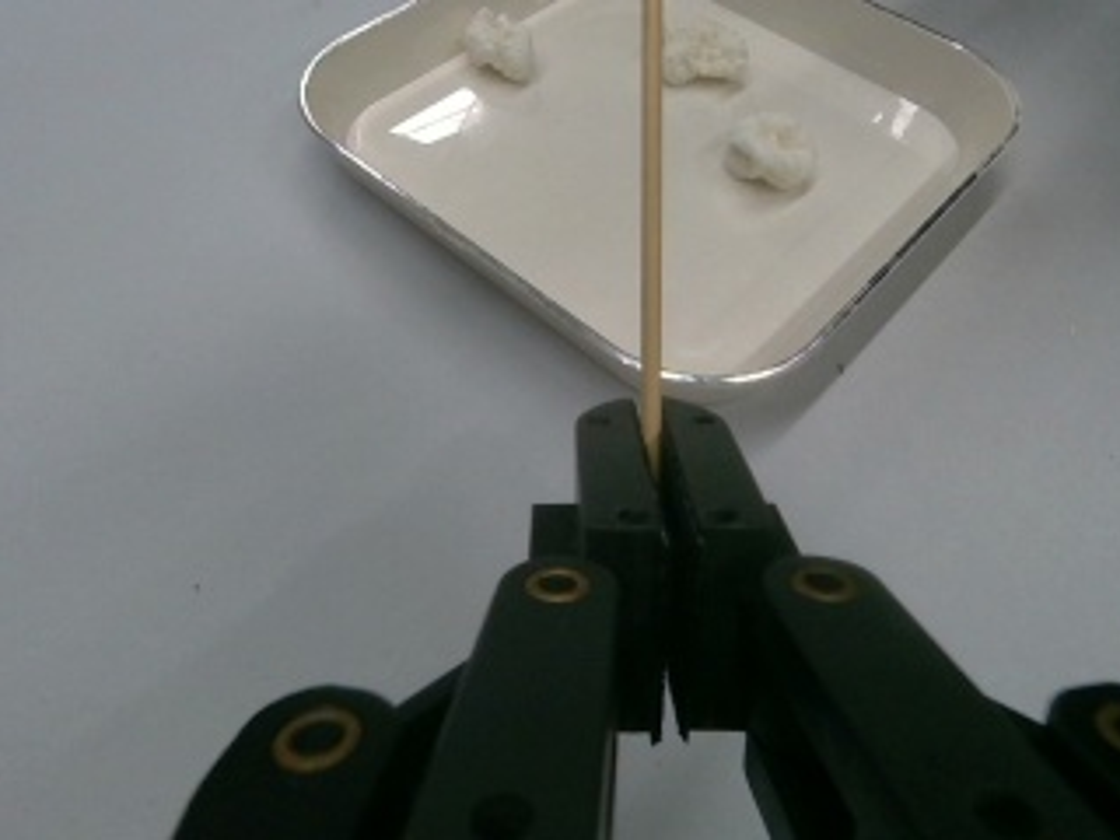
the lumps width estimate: 2 cm
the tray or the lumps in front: the tray
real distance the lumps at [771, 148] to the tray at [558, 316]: 8 cm
